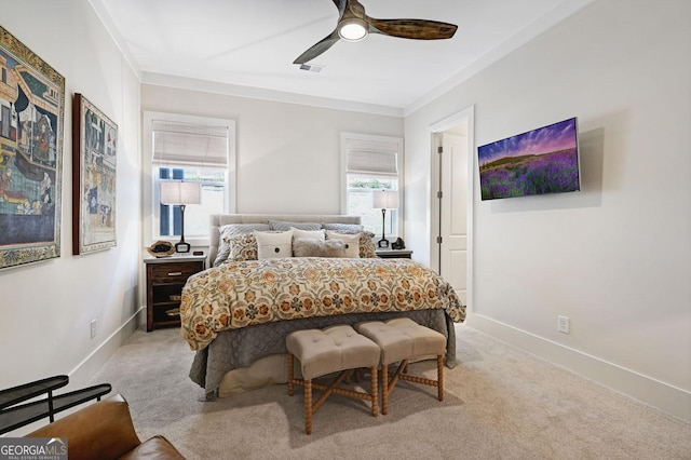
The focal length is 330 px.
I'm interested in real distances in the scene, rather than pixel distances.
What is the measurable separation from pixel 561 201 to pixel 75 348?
3.76 m

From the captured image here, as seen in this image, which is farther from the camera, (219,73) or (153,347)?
(219,73)

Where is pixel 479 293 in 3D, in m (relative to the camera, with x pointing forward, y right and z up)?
(3.63, 1.47, -0.69)

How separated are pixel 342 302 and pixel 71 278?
180cm

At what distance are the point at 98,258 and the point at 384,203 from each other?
3.33m

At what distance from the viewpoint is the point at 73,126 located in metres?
2.23

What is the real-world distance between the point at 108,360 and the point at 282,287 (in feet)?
5.91

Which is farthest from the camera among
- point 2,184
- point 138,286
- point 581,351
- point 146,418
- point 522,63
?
point 138,286

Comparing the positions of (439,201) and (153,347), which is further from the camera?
(439,201)

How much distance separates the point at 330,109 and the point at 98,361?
3.92 meters

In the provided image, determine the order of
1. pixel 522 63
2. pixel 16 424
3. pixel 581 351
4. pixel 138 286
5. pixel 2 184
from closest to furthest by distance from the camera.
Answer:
1. pixel 16 424
2. pixel 2 184
3. pixel 581 351
4. pixel 522 63
5. pixel 138 286

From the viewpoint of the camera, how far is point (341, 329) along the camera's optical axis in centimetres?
219

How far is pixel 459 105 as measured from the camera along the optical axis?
3930mm

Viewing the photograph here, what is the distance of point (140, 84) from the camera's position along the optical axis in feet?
12.9

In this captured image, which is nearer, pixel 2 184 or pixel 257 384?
pixel 2 184

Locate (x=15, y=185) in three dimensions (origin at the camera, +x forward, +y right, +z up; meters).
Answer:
(1.59, -1.58, 0.22)

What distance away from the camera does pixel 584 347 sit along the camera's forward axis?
255 cm

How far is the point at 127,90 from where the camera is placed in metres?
3.46

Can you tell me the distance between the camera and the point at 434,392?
224 centimetres

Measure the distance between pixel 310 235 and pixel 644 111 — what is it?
286 cm

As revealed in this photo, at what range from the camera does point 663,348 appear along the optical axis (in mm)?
2092

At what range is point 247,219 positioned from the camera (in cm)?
419

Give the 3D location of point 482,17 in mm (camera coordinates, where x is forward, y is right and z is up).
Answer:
(2861, 1177, 1828)
